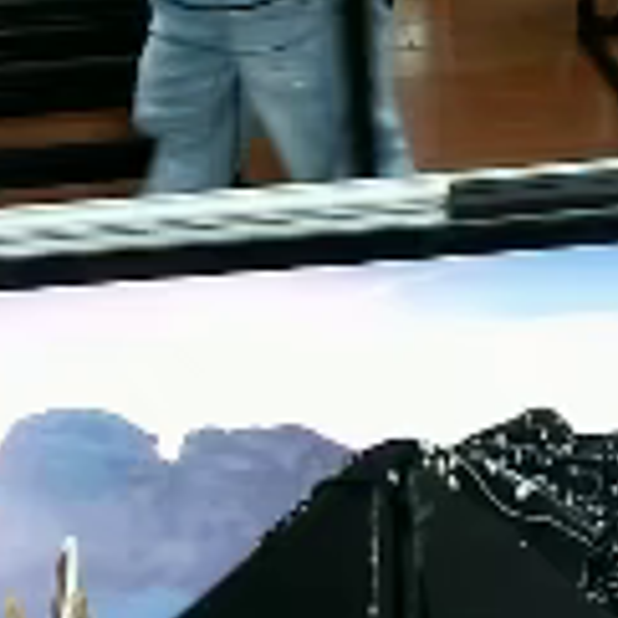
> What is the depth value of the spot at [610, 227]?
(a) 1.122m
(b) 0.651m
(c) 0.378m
(a) 1.122m
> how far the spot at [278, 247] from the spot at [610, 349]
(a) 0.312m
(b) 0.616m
(a) 0.312m
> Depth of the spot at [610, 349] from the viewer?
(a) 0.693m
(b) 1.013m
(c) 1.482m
(b) 1.013m
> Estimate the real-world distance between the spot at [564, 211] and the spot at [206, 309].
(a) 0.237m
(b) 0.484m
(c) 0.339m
(c) 0.339m
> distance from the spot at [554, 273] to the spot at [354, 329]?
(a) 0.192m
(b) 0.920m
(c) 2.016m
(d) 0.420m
(a) 0.192m
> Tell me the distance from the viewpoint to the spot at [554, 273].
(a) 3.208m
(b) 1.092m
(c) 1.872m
(b) 1.092m
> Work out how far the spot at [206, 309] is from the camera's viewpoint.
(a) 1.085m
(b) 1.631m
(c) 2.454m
(a) 1.085m
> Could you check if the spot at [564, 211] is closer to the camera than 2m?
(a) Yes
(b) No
(a) Yes
